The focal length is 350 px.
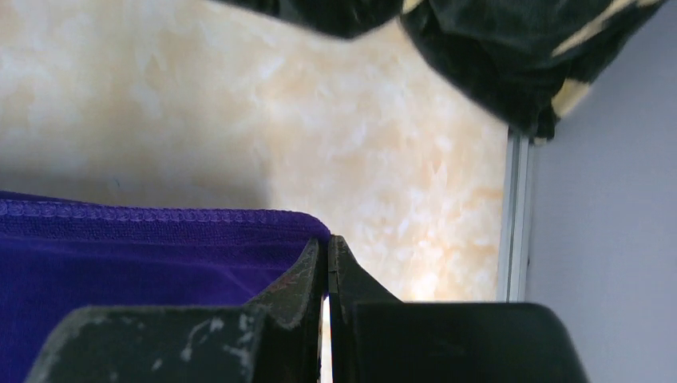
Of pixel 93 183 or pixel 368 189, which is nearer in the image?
pixel 93 183

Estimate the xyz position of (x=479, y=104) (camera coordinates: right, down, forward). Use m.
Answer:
(0.124, -0.078, 0.302)

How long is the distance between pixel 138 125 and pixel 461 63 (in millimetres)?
251

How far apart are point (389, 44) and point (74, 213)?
244mm

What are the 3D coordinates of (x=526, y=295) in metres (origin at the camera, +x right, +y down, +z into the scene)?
(0.210, 0.114, 0.383)

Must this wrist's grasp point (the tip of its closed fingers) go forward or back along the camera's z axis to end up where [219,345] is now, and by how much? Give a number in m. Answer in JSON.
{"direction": "back", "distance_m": 0.118}

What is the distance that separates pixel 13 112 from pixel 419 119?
279mm

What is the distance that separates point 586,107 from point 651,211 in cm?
11.8

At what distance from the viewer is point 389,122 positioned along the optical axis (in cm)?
28.2

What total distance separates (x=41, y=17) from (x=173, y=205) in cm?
14.0

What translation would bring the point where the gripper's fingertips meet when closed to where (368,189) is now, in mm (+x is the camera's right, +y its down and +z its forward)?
(28, -24, 128)

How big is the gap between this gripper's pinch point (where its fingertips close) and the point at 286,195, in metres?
0.116

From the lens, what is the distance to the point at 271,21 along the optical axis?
0.253m

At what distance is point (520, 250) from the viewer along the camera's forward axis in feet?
1.128

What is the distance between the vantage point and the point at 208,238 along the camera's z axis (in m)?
0.149

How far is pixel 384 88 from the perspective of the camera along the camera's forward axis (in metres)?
0.280

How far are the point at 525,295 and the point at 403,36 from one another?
12.03 inches

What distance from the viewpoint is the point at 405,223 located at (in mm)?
287

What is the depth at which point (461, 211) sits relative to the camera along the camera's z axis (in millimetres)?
303

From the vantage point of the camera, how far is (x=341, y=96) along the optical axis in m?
0.270

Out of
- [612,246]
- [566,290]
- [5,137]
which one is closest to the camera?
[5,137]

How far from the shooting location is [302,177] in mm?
261

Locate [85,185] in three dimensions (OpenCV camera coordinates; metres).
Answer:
(-0.164, -0.005, 0.220)

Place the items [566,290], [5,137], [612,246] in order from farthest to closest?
[566,290] > [612,246] > [5,137]

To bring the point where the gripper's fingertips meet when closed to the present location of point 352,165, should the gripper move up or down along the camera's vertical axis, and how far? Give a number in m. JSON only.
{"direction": "up", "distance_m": 0.043}

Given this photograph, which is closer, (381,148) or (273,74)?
(273,74)

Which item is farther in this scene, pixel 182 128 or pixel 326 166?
pixel 326 166
